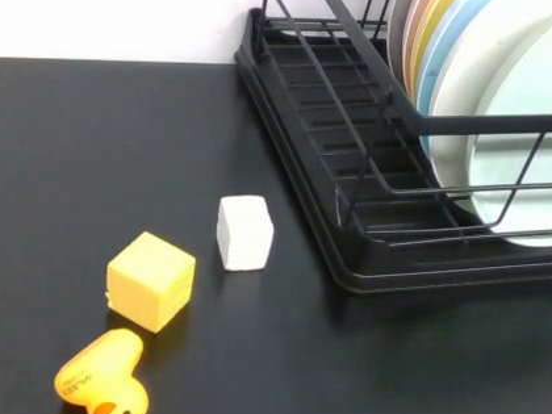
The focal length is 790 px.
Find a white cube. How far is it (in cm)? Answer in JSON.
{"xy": [245, 226], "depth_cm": 50.2}
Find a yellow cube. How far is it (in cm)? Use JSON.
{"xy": [151, 272], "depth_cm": 45.3}
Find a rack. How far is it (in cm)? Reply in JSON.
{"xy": [391, 231], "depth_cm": 51.4}
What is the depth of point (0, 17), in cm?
63.6
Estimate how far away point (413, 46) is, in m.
0.54
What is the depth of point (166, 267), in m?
0.46
